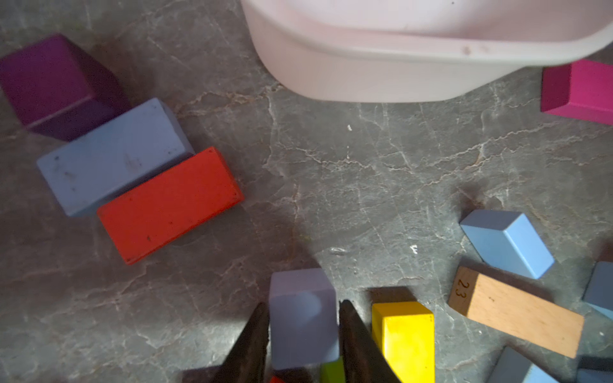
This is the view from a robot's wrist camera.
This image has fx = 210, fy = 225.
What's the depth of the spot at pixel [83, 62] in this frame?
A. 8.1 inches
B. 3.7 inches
B.
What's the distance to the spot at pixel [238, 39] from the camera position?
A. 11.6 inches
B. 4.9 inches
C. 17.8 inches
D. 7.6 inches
B.
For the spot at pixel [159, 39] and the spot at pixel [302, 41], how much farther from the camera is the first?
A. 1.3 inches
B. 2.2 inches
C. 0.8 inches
B.
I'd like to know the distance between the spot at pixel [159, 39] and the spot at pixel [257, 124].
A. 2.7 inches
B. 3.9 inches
A.
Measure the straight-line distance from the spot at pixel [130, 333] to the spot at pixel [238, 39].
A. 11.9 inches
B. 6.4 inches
B.
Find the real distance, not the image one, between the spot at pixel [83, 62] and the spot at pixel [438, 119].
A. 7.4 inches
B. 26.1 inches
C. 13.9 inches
A.
